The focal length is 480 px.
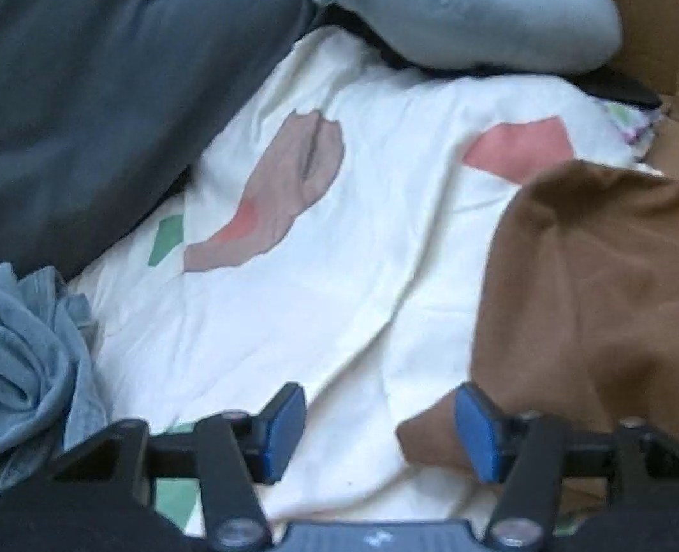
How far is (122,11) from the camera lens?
276 millimetres

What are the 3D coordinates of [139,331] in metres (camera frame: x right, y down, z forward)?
(-0.121, 0.033, 0.265)

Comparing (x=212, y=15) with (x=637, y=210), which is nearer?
(x=637, y=210)

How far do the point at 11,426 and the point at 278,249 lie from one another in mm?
187

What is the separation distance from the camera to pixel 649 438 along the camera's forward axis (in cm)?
7.9

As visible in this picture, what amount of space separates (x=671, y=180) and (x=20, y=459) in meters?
0.40

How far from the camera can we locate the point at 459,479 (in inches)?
6.63

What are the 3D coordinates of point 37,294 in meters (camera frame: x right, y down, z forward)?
(-0.205, 0.012, 0.271)

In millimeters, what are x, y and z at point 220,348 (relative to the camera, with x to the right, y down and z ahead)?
(-61, 37, 234)

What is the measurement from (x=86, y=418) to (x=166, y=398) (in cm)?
4.3

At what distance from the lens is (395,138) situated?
288mm

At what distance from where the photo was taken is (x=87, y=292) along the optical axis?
0.31 m

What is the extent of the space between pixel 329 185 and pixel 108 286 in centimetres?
17.4

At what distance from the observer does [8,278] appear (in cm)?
24.3

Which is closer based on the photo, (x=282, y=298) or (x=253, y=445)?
(x=253, y=445)

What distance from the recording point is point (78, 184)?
29.5 centimetres

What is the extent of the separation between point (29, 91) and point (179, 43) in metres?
0.12

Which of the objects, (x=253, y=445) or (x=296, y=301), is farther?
(x=296, y=301)

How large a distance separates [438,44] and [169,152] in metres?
0.21

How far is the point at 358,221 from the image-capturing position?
0.897 ft

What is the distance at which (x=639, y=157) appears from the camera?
0.34 meters

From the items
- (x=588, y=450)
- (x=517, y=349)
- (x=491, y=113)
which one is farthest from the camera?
(x=491, y=113)

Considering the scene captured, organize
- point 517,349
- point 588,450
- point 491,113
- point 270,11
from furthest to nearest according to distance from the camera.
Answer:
point 270,11
point 491,113
point 517,349
point 588,450
